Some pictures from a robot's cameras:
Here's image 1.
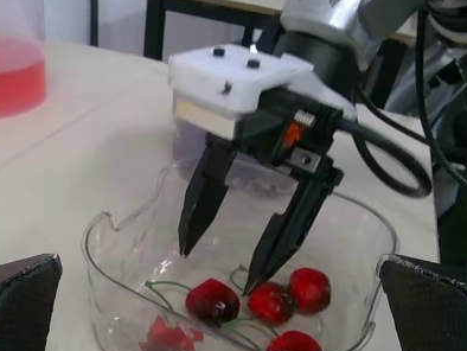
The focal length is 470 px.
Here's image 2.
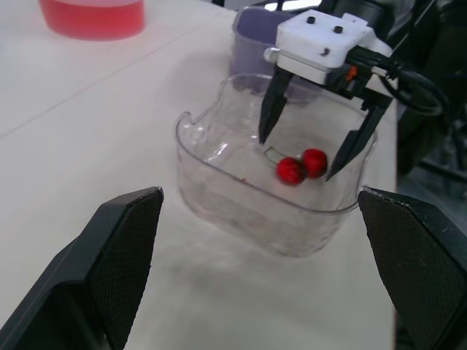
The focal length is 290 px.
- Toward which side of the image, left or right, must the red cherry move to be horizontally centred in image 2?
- Left
